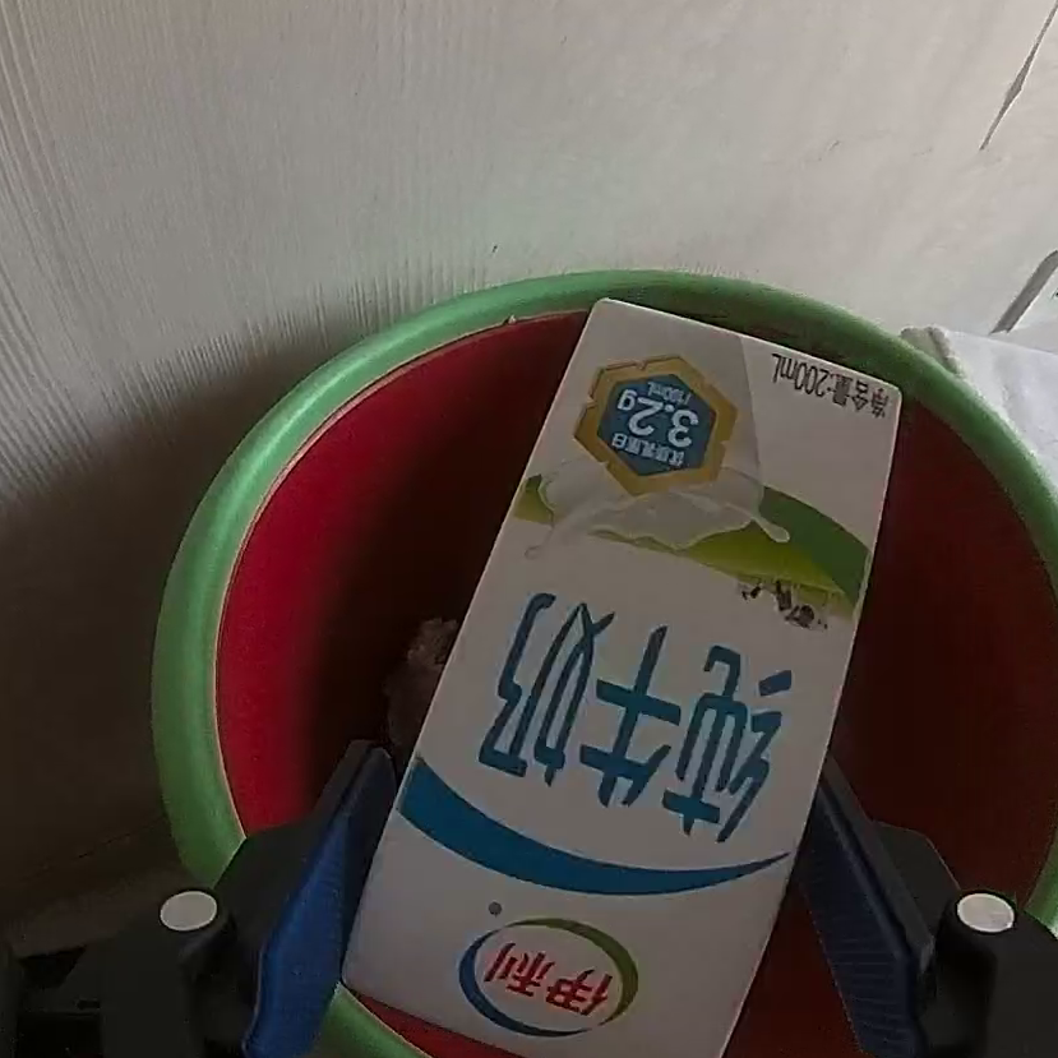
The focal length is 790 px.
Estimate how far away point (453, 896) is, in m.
0.09
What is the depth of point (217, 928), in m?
0.07
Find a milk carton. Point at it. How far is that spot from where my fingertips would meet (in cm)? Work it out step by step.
Where the fingertips would meet: pixel (584, 772), depth ≈ 13.1 cm
Milk carton: pixel (583, 860), depth ≈ 9.3 cm
Forward = object depth - fingertip depth = 9.3 - 13.1 = -3.8 cm
Right of the fingertips ≈ 0.0 cm
Down from the fingertips ≈ 0.2 cm
Distance = sqrt(forward^2 + right^2 + down^2) = sqrt((-3.8)^2 + 0.0^2 + 0.2^2) = 3.8 cm
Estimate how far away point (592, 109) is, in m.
0.20
